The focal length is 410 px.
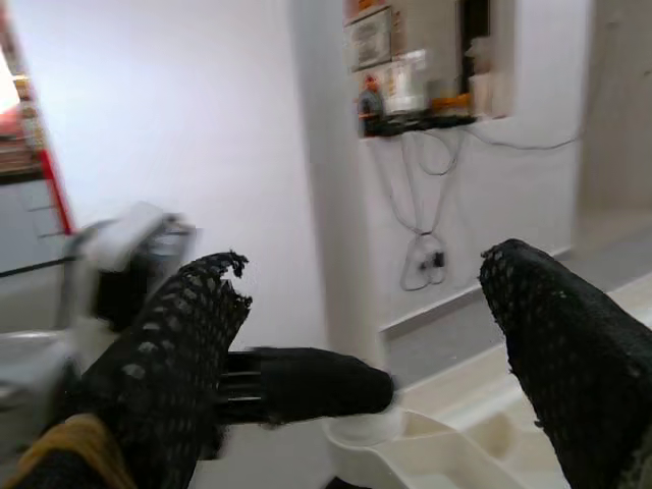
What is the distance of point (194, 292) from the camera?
8.1 cm

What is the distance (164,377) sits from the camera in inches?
2.59

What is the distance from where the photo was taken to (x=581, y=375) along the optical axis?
66mm

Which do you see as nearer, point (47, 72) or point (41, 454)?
point (41, 454)

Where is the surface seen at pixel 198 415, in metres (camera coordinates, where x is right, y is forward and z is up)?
(-0.022, 0.072, -0.031)

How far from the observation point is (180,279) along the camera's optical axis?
0.274ft

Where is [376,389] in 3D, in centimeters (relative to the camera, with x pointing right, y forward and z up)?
(2.1, 17.0, -6.3)

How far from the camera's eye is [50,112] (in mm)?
874

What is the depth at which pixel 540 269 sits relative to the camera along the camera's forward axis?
0.265 feet

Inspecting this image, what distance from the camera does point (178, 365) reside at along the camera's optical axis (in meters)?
0.069

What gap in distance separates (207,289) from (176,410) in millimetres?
25

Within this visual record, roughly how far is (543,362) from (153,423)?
68 mm

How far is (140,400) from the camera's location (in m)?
0.062

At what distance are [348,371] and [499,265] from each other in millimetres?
95

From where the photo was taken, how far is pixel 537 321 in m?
0.077

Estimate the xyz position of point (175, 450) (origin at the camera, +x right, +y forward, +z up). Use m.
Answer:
(-0.024, 0.066, -0.034)

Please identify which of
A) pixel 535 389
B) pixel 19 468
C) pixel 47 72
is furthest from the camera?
pixel 47 72

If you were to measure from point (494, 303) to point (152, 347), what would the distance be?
0.232 feet

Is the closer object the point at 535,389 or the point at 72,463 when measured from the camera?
the point at 72,463

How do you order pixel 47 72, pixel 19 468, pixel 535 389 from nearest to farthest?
pixel 19 468 < pixel 535 389 < pixel 47 72

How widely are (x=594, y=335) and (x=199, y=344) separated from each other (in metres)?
0.067

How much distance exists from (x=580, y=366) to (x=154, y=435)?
0.226 ft

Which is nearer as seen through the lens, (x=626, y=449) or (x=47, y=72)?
(x=626, y=449)
